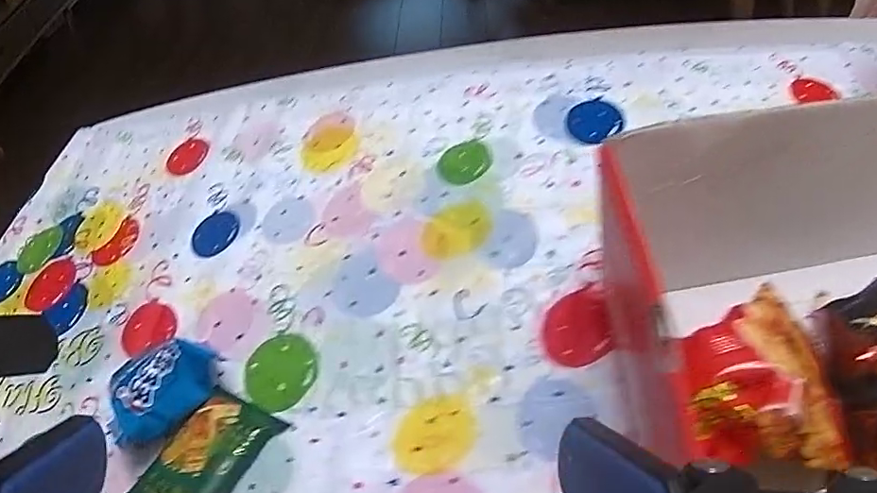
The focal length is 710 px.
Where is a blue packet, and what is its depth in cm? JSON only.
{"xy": [153, 393], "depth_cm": 36.4}
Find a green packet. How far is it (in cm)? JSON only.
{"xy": [196, 470], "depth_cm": 35.3}
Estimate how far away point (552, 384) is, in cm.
34.3
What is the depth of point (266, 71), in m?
2.229
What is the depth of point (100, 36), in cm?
288.8
